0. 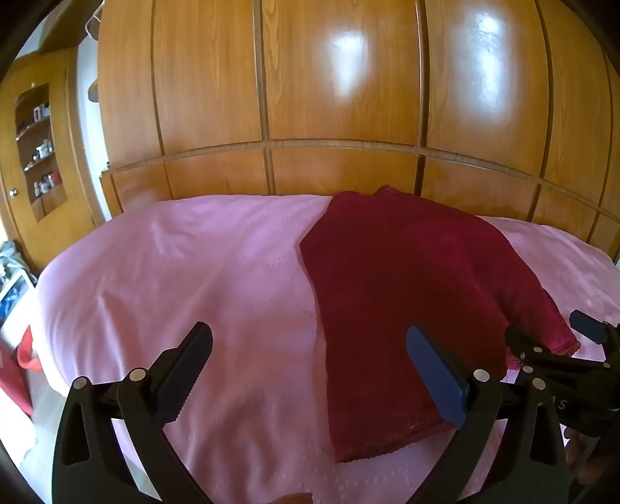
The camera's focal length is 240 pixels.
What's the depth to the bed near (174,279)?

around 36.3 cm

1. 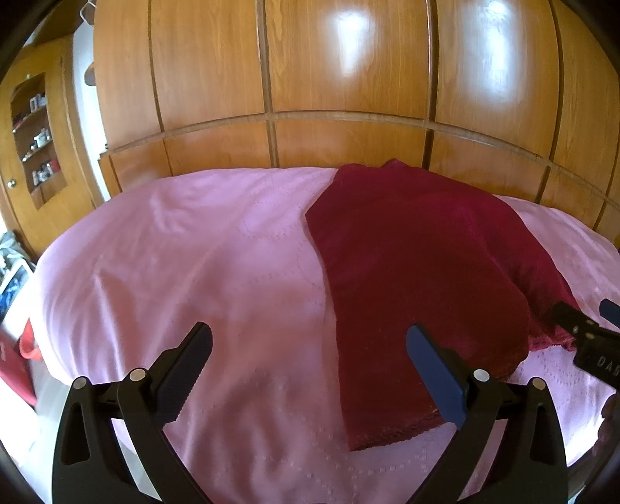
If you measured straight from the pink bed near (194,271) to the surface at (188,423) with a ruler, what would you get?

around 20.6 cm

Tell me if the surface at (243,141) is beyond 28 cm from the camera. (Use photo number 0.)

yes

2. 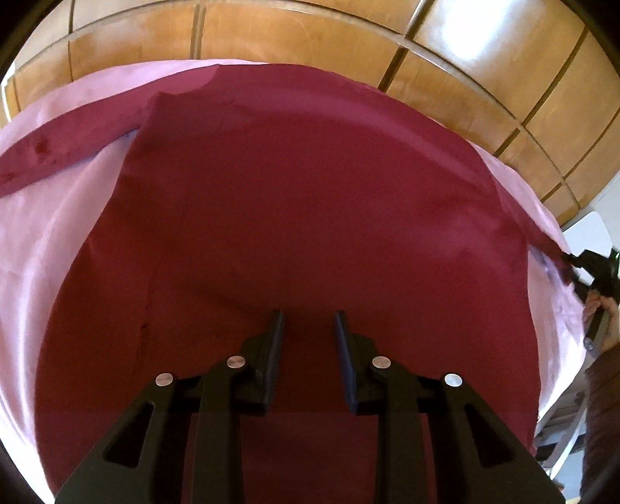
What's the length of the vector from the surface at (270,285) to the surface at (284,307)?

around 1.4 cm

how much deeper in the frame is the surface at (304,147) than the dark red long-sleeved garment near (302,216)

around 2.9 cm

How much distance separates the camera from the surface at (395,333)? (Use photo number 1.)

around 18.5 cm

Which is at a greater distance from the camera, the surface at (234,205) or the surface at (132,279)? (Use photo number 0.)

the surface at (234,205)

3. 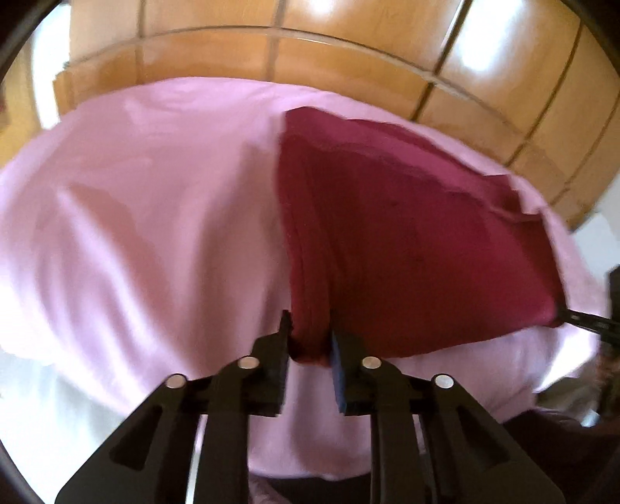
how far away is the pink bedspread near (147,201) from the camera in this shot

around 19.8 cm

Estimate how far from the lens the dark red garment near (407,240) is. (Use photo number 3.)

around 18.0 cm

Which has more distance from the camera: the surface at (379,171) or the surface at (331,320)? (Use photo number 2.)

the surface at (379,171)

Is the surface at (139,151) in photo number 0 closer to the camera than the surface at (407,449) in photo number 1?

no

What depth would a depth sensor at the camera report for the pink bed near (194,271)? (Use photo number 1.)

around 30.9 cm

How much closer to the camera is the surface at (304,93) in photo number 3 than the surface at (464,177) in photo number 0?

8.7 cm

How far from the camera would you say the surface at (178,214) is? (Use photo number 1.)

around 44.3 cm

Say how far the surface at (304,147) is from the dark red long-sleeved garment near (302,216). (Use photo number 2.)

around 7.1 cm

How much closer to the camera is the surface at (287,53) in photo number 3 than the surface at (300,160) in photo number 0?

18.4 cm

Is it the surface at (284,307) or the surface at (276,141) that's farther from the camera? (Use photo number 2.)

the surface at (276,141)

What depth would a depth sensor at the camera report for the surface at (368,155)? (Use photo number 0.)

around 53.8 cm

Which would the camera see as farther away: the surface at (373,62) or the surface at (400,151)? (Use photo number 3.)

the surface at (373,62)

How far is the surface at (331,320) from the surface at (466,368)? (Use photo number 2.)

around 11.3 cm

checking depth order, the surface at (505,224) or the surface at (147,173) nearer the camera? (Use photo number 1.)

the surface at (505,224)

